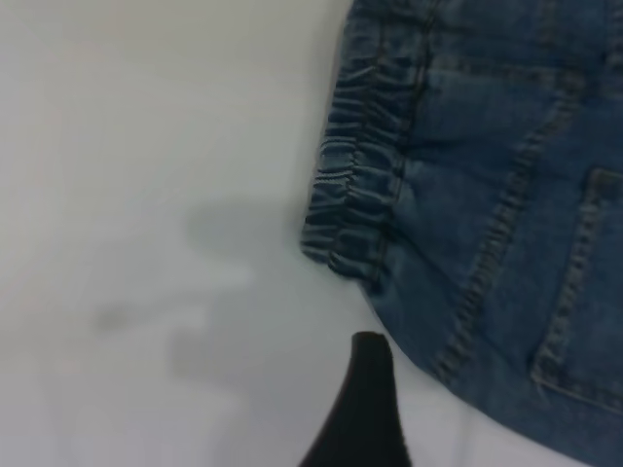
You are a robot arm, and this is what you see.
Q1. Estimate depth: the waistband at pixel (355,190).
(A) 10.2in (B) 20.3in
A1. (A) 10.2in

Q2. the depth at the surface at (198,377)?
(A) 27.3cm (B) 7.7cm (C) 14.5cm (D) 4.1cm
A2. (A) 27.3cm

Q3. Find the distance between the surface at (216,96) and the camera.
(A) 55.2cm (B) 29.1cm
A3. (B) 29.1cm

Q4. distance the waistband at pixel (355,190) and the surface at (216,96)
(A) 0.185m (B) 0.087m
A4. (B) 0.087m

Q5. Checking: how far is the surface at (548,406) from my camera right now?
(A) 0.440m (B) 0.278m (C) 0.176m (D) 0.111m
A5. (B) 0.278m

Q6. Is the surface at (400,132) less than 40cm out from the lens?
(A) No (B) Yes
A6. (B) Yes

